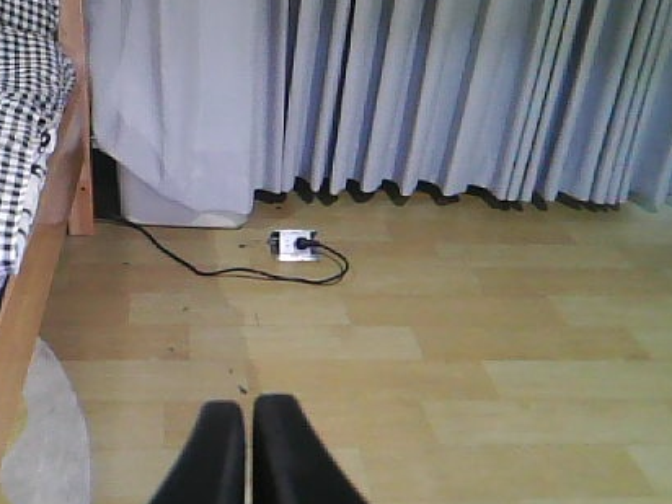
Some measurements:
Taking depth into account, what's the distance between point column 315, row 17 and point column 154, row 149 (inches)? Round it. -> Roughly 21 in
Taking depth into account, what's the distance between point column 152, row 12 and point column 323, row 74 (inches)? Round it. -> Roughly 20 in
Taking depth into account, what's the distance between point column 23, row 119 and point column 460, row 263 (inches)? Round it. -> Roughly 49 in
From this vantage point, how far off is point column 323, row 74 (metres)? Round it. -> Roughly 2.14 m
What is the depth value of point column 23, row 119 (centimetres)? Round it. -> Roughly 118 cm
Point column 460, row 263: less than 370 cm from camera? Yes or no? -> Yes
